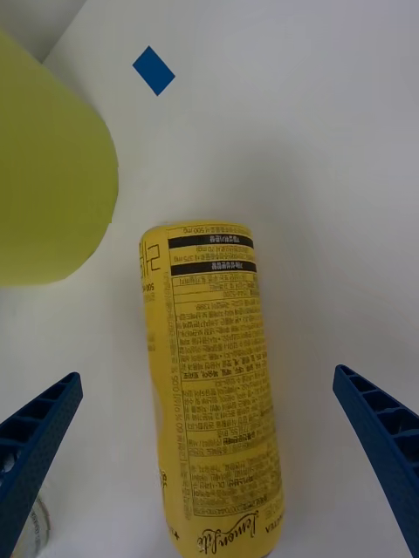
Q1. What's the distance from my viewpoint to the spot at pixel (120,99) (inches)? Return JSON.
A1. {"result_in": 10.3}

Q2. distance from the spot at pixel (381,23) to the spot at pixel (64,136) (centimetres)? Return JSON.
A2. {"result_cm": 19.8}

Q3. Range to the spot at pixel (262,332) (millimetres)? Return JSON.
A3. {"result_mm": 179}

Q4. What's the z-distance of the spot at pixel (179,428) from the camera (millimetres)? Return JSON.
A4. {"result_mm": 159}

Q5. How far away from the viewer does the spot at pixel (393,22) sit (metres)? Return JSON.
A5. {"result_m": 0.194}

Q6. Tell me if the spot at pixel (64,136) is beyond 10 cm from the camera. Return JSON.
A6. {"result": true}

